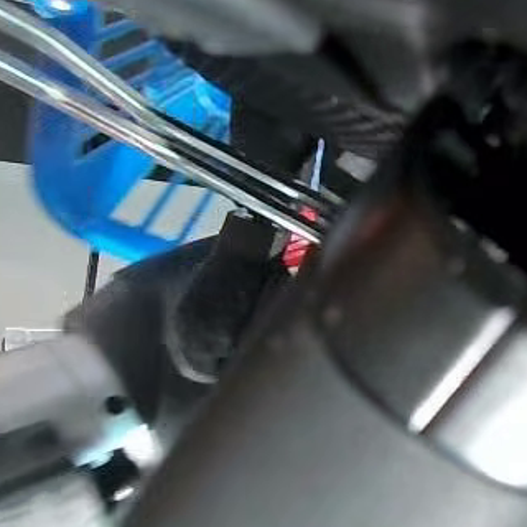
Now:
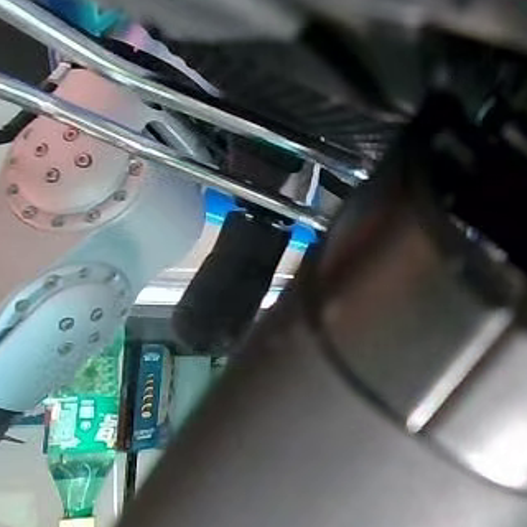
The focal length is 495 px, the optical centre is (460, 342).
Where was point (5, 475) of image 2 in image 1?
out of view
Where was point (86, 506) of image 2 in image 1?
out of view
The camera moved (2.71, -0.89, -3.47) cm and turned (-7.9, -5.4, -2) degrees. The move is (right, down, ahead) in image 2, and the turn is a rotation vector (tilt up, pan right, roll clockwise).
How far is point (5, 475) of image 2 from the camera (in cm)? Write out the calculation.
Match in image 1: out of view, so can't triangulate
Depth ~ 66.2 cm
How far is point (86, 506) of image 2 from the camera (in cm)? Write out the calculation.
Match in image 1: out of view, so can't triangulate
Depth ~ 67.1 cm
